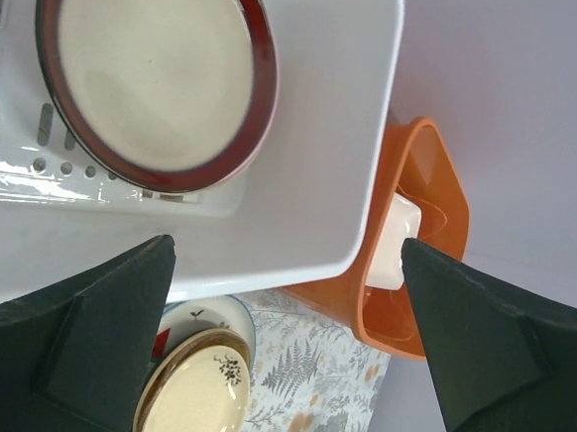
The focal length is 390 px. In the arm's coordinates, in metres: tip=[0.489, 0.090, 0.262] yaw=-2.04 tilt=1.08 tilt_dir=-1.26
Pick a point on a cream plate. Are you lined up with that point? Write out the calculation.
Cream plate: pixel (204, 396)
Spot straight below the gripper: (47, 184)
Gap right in the picture: about 0.131 m
Gap up in the picture: about -0.256 m
Picture right, in the arm's axes = (cos(yaw), sin(yaw)) = (cos(-2.04), sin(-2.04)) = (-0.452, -0.892)
Picture up, in the arm's axes = (-sin(yaw), cos(yaw)) = (0.892, -0.452)
Move = gap right * picture right + gap up * picture up = 0.131 * (-0.452, -0.892) + (-0.256) * (0.892, -0.452) = (-0.288, -0.001) m
New position = tip + move = (0.489, 0.090) + (-0.288, -0.001) = (0.201, 0.089) m
Distance to move = sqrt((-0.288)^2 + (-0.001)^2) = 0.288 m
Lined up (within 0.02 m)? 0.288 >= 0.02, so no
